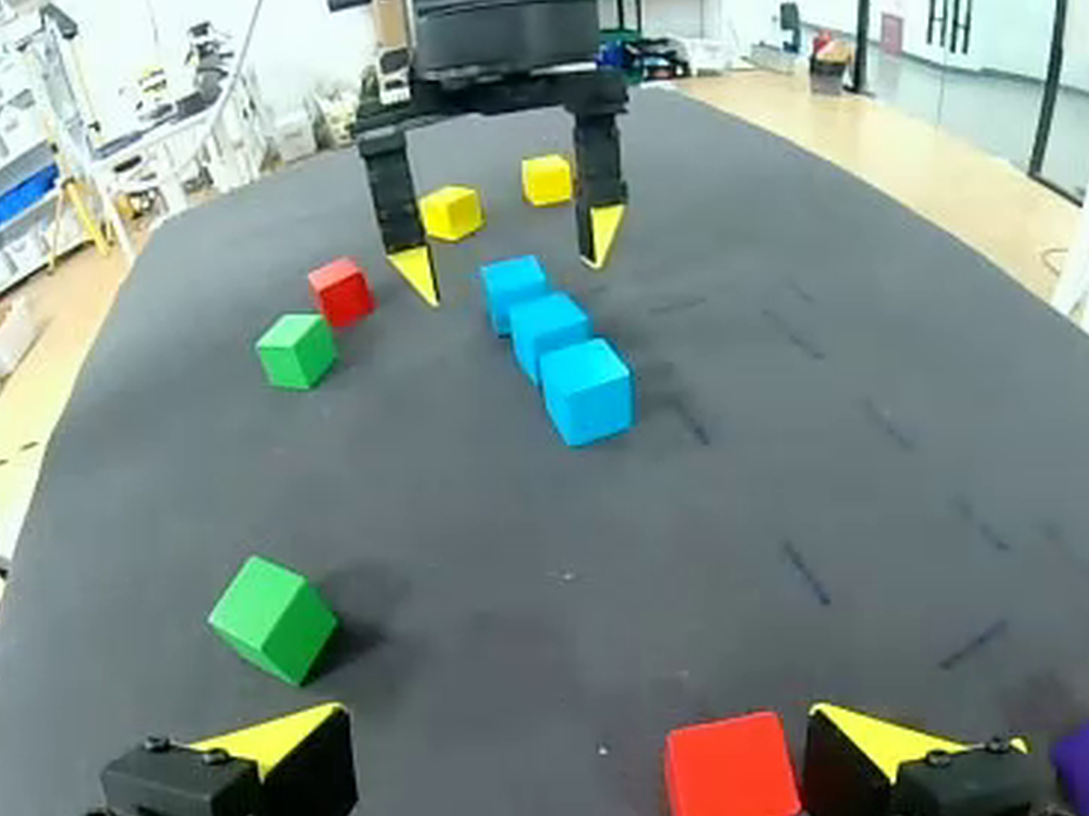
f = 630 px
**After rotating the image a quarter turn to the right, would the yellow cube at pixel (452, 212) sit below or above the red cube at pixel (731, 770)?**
Above.

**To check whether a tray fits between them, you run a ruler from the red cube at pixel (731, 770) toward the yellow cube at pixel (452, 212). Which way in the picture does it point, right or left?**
Left.

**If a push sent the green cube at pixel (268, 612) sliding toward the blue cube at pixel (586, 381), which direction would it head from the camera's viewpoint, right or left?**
Right.

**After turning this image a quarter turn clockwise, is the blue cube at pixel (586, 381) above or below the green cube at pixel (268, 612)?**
Below.

